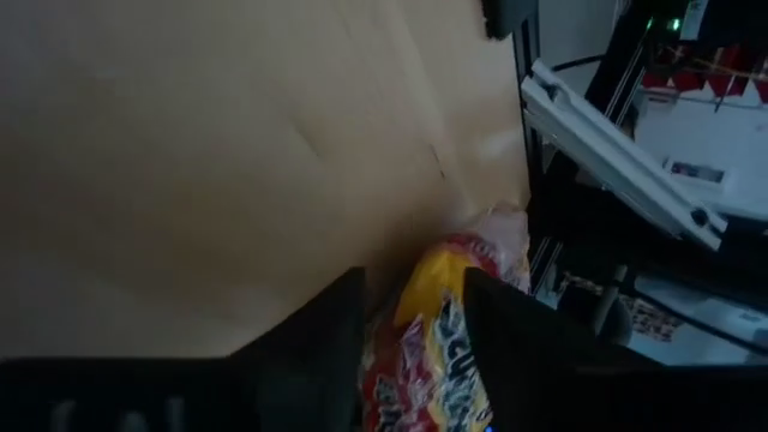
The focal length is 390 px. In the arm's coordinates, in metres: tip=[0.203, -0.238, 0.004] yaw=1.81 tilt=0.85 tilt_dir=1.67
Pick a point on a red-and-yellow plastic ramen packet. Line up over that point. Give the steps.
Red-and-yellow plastic ramen packet: pixel (438, 336)
Going straight down, the gripper lands at: (351, 252)
Error right in the image ≈ 0.004 m
Error up in the image ≈ -0.020 m
Image right, in the arm's axes = (cos(yaw), sin(yaw)) = (cos(1.81), sin(1.81)) = (-0.237, 0.972)
Image up, in the arm's axes = (-sin(yaw), cos(yaw)) = (-0.972, -0.237)
Move = error right × image right + error up × image up = 0.004 × (-0.237, 0.972) + (-0.020) × (-0.972, -0.237) = (0.018, 0.009) m
New position = tip + move = (0.203, -0.238) + (0.018, 0.009) = (0.221, -0.229) m
Distance to move = √(0.018² + 0.009²) = 0.02012 m
Lined up already (within 0.02 m)? 0.02012 ≥ 0.02, so no
